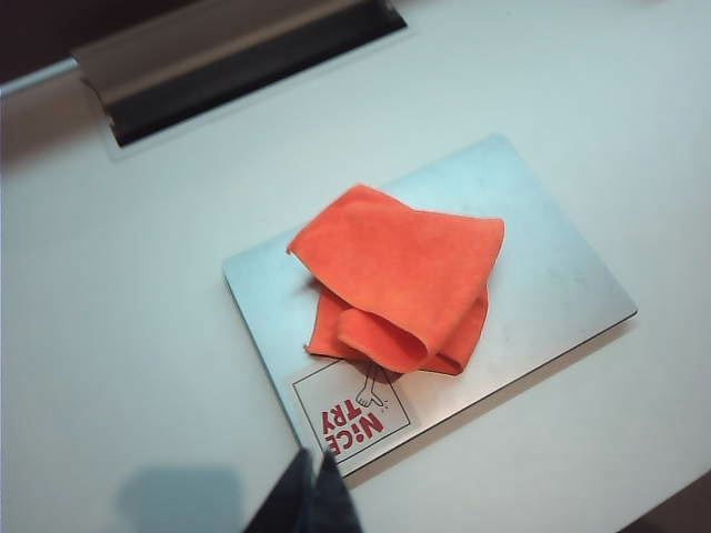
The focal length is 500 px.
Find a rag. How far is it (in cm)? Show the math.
Position in the image: (406, 279)
Edge pixels: (299, 260), (486, 303)
Size in pixels = √((486 - 299)² + (303 - 260)²) = 192 px
Real size ≈ 17.6 cm
Distance from the camera = focal length × real size / size in pixels = 500 × 17.6 / 192 = 45.8 cm
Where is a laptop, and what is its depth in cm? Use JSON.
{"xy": [544, 279], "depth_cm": 47.9}
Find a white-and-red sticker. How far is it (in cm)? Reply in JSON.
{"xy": [353, 412], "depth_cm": 43.7}
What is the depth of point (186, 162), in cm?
56.8
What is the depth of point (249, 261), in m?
0.493
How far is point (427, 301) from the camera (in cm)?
41.1
